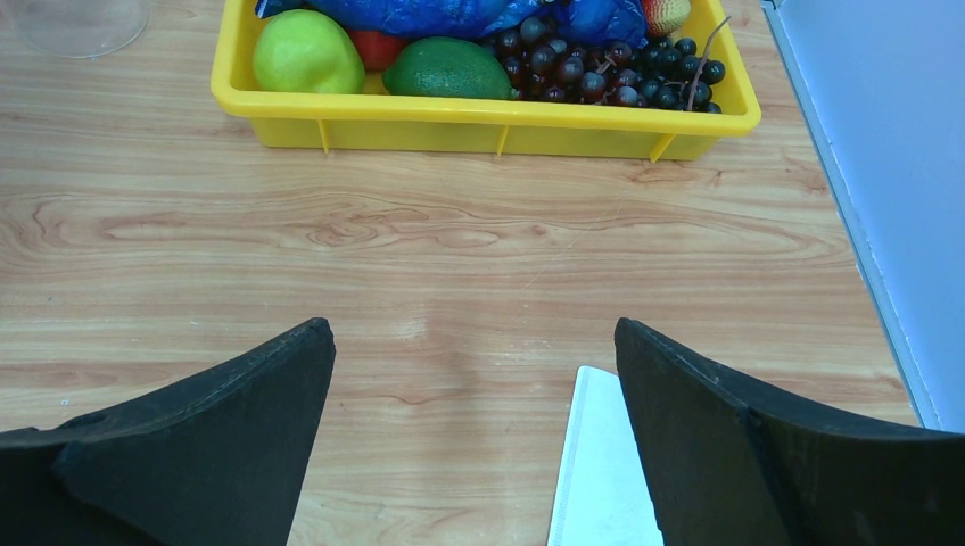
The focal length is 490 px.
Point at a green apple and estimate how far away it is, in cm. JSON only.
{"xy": [306, 61], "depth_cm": 30.3}
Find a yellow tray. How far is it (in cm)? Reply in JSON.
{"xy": [373, 120], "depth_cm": 32.3}
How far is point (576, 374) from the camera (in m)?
0.317
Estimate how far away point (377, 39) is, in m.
0.335
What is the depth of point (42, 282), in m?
0.290
